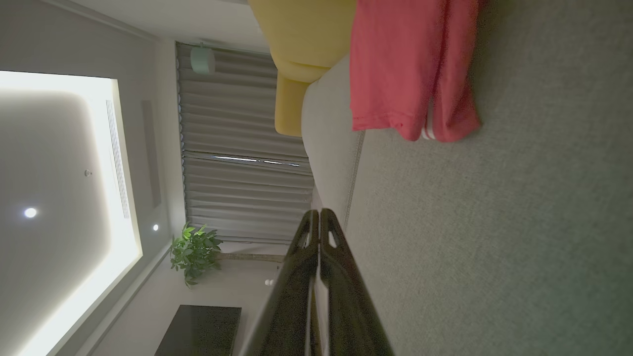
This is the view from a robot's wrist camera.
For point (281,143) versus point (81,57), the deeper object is point (281,143).
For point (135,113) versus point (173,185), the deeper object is point (173,185).
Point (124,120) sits 2.70 m from the camera.
